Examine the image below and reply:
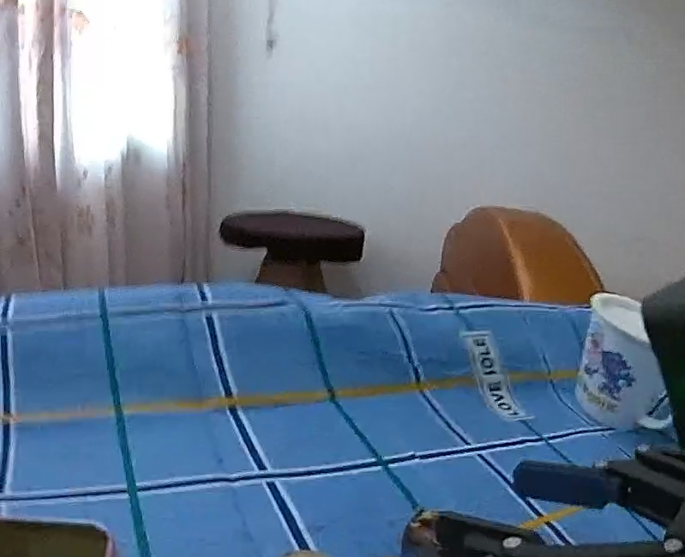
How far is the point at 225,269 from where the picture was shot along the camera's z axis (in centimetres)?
253.7

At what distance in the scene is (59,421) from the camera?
0.293 meters

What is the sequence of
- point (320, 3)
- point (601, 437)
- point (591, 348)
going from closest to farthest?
point (601, 437), point (591, 348), point (320, 3)

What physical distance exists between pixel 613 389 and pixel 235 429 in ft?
1.090

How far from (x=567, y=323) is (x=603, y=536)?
0.291 m

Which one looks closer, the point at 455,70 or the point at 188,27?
the point at 188,27

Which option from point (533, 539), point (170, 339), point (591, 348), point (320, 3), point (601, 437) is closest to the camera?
point (533, 539)

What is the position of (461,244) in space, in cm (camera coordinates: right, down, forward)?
(44.5, -14.0, 192.0)

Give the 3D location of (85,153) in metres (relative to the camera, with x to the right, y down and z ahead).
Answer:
(-0.789, -0.442, 1.523)

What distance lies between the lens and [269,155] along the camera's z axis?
253.8 centimetres

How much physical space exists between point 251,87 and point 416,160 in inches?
33.55

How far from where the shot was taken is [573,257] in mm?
1398

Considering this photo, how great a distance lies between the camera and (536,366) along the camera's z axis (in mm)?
473

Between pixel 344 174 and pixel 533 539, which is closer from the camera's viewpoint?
pixel 533 539

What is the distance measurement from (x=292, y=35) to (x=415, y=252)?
1205 millimetres

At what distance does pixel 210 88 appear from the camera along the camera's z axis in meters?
2.453

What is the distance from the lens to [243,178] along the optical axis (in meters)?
2.556

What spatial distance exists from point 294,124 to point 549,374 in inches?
87.82

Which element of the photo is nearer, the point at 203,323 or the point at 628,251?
the point at 203,323

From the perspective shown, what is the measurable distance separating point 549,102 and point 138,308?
2.521 metres

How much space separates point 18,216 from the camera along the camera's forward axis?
1.163 meters

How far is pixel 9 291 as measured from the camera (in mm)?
1170

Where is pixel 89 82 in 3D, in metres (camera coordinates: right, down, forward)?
(-0.761, -0.687, 1.505)
